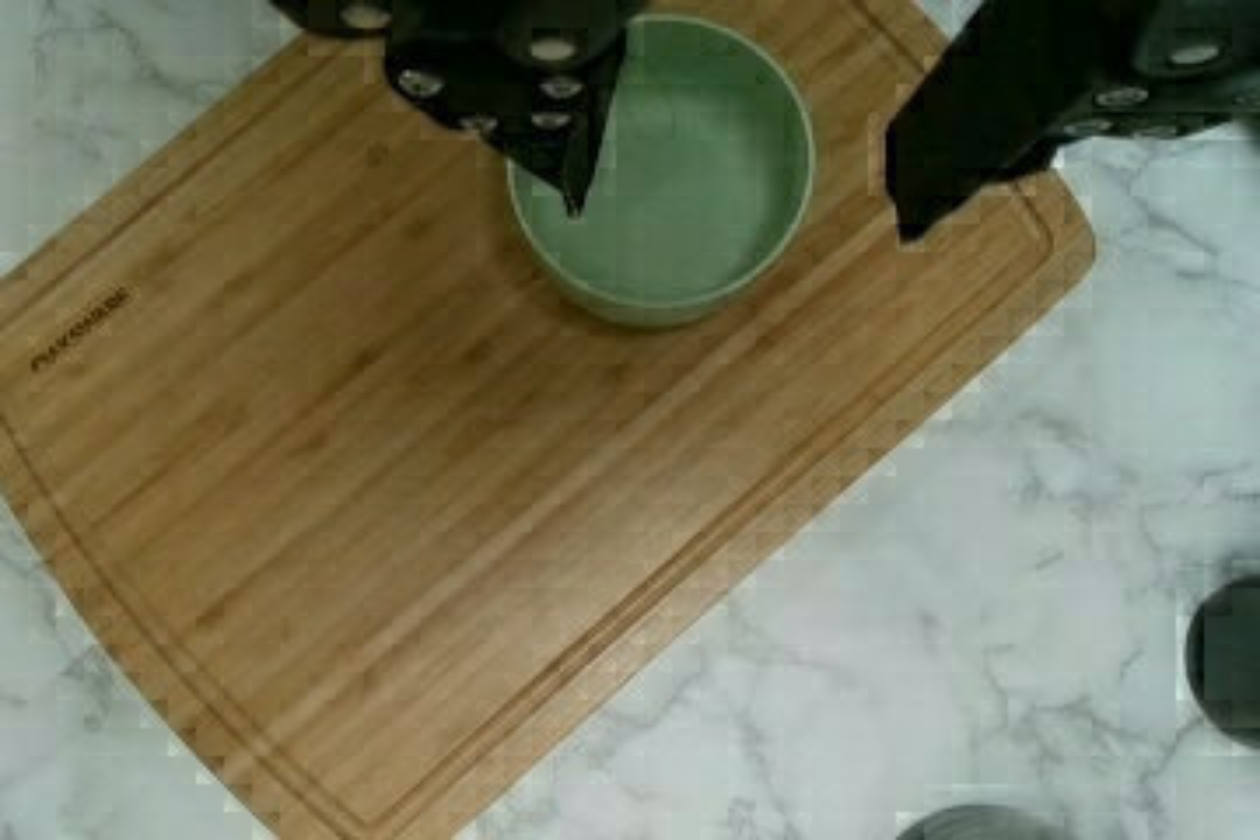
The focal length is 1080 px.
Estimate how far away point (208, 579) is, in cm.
43.4
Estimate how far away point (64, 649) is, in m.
0.448
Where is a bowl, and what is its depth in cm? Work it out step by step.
Pixel: (670, 173)
Endpoints: (569, 293), (772, 62)
Apparent size = √((772 - 569)² + (293 - 62)²) = 308 px
Actual size ≈ 12.1 cm
Depth = focal length × actual size / apparent size = 1080 × 12.1 / 308 = 42.4 cm
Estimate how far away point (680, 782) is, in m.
0.431
